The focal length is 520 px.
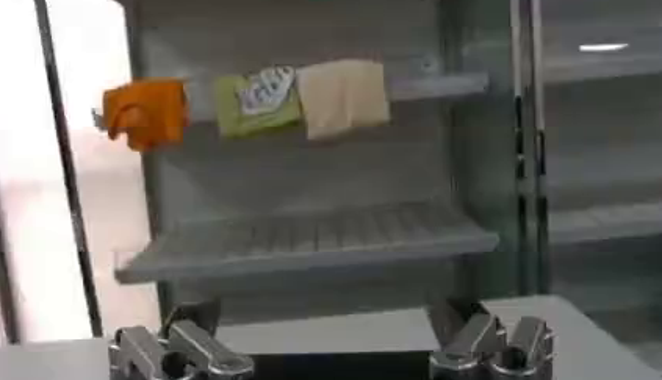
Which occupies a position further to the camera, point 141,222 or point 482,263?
point 141,222

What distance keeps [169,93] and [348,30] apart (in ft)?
1.993

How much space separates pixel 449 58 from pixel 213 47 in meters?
0.693

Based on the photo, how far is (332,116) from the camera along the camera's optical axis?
1160 millimetres

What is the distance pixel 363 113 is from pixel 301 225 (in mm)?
417

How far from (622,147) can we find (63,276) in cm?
191.0

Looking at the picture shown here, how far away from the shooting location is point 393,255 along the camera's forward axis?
3.936 ft

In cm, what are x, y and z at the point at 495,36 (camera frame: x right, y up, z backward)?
(35.4, 33.1, -113.6)

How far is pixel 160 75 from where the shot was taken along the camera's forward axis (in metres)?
1.548

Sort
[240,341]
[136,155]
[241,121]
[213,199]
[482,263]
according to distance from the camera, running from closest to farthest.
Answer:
[240,341] → [241,121] → [482,263] → [213,199] → [136,155]

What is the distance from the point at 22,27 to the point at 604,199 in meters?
1.909

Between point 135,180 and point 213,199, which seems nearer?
point 213,199

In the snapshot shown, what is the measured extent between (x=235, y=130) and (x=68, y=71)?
92.0 cm

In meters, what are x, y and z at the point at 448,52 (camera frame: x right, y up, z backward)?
(0.337, 0.396, -1.512)

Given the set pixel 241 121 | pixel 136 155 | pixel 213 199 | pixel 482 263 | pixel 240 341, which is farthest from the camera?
pixel 136 155

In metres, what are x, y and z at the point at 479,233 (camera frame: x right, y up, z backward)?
(0.353, -0.105, -1.245)

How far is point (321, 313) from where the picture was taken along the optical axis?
1587 mm

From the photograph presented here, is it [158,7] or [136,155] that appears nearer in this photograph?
[158,7]

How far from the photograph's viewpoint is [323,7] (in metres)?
1.522

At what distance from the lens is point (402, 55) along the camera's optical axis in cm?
154.6

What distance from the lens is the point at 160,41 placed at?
1.537 metres

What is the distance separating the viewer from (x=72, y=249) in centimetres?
183.3

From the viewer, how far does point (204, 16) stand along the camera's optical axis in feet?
5.003
